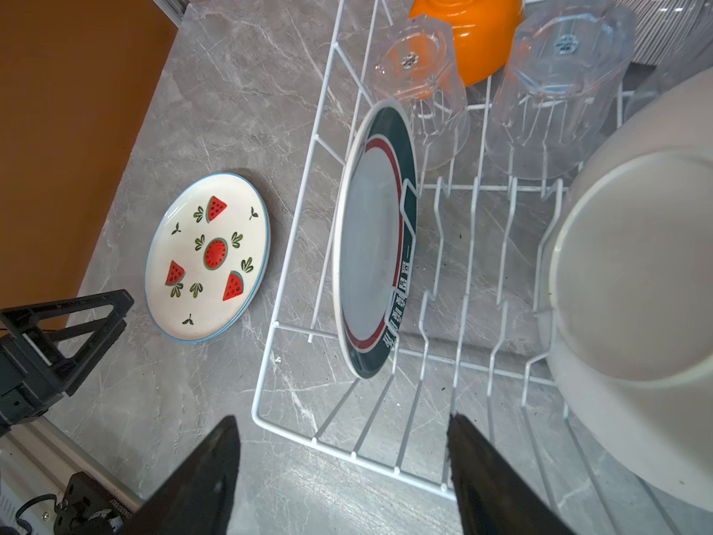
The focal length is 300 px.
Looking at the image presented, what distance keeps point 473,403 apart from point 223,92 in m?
0.52

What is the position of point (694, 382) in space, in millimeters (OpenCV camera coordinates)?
(140, 44, 132)

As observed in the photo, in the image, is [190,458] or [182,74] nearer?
[190,458]

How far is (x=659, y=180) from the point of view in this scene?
15.7 cm

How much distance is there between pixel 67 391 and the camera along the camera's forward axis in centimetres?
23.1

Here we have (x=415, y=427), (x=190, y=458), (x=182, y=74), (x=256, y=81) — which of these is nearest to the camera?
(x=190, y=458)

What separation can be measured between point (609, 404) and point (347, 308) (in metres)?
0.15

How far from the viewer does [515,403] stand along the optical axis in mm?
257

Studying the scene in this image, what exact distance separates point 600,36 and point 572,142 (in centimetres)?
6.1

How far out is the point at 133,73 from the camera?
53.2 centimetres

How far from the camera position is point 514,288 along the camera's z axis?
274 mm

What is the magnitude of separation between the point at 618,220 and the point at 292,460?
1.066ft

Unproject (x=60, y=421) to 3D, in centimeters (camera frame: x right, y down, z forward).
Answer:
(-43.3, 21.0, 42.4)

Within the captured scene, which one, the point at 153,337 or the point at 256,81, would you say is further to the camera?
the point at 256,81

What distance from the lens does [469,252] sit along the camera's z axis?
0.946 ft

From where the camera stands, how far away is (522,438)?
0.25 meters

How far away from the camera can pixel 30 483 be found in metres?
0.42

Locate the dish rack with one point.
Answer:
(354, 456)
